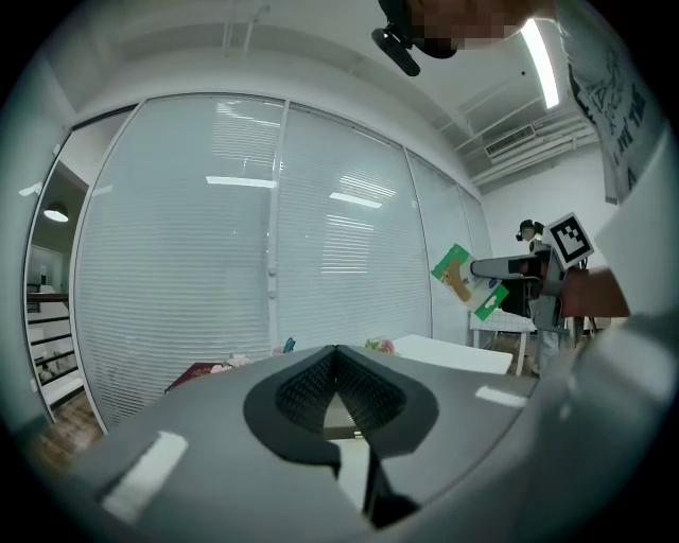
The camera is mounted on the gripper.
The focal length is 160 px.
Checking: how far is pixel (x=284, y=334) from my camera right now?
(A) 25.7 inches (B) 40.0 inches (C) 16.5 inches
(A) 25.7 inches
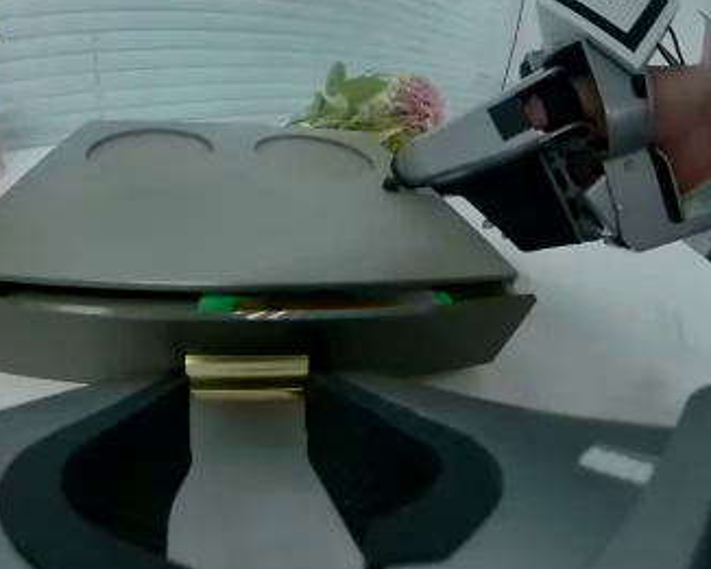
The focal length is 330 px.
Checking: how far is pixel (x=502, y=103) from my camera right now?
(A) 5.8 inches (B) 11.7 inches
(A) 5.8 inches
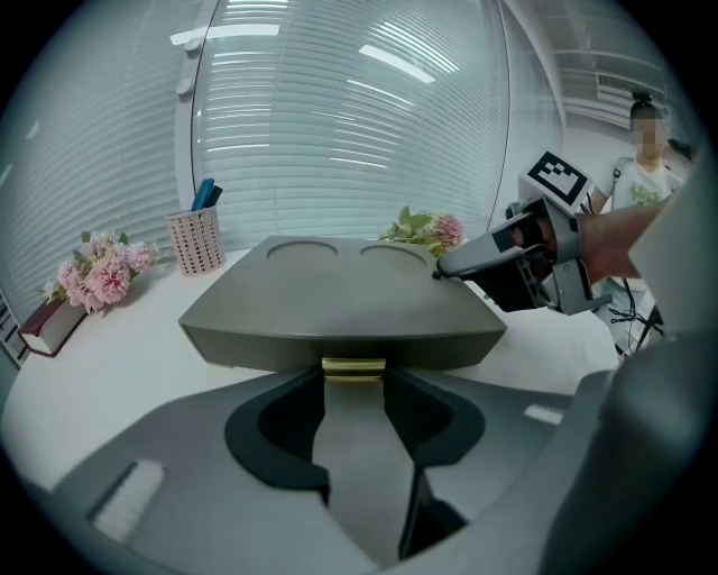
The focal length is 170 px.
Checking: how far is pixel (x=349, y=309) from my camera right now?
(A) 4.3 inches (B) 8.4 inches
(A) 4.3 inches
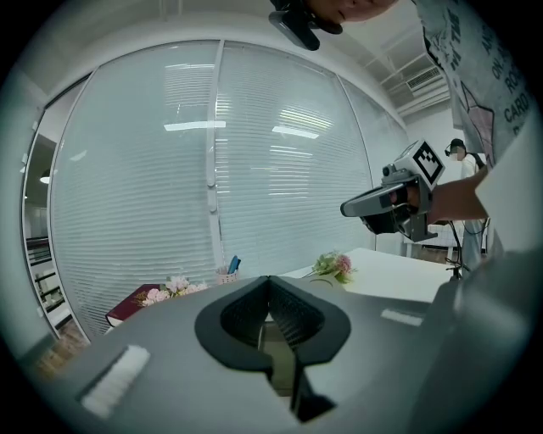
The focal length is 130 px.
Checking: how far is pixel (x=218, y=129) from my camera right now?
(A) 13.2 inches (B) 18.8 inches
(B) 18.8 inches
